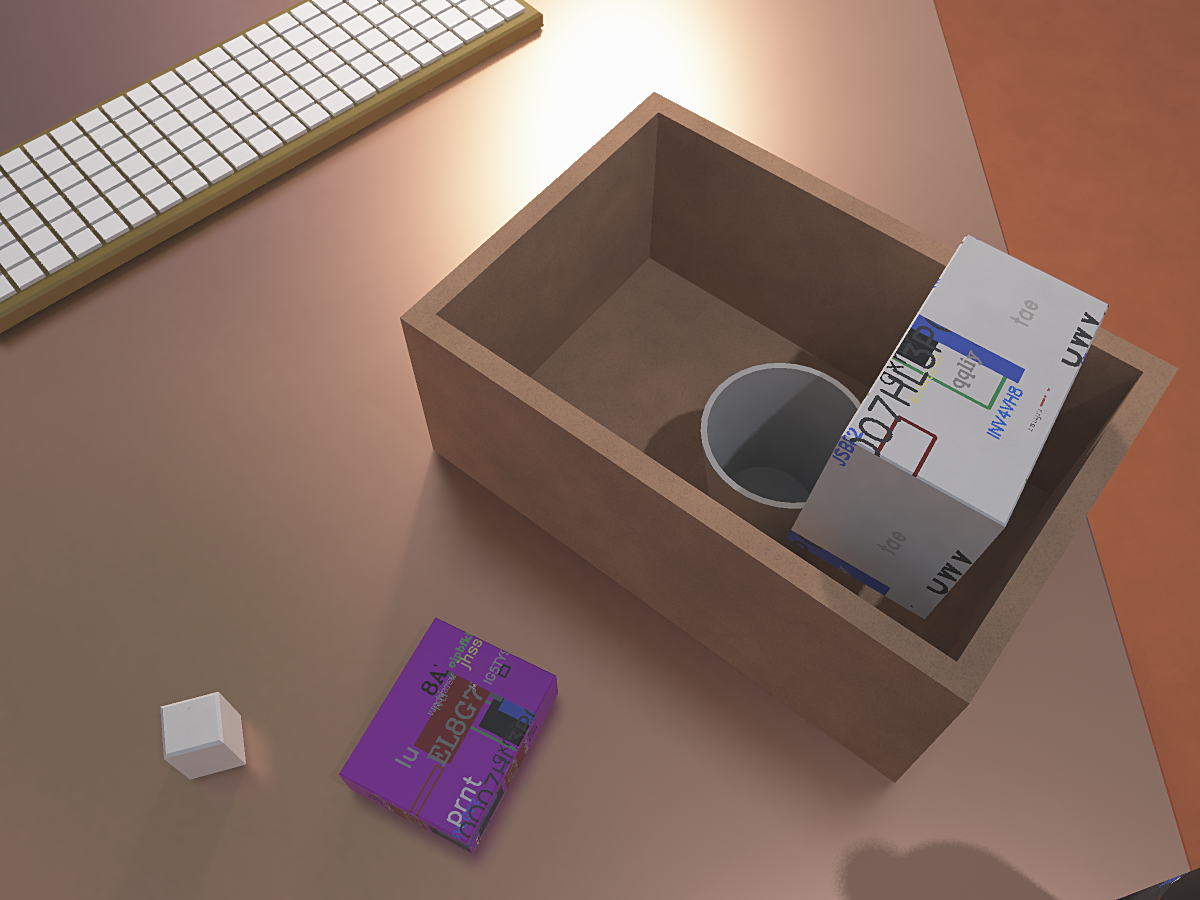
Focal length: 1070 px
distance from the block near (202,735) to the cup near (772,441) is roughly 31.7 cm
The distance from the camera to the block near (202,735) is 48.3 cm.
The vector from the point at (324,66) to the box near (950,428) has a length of 53.7 cm.
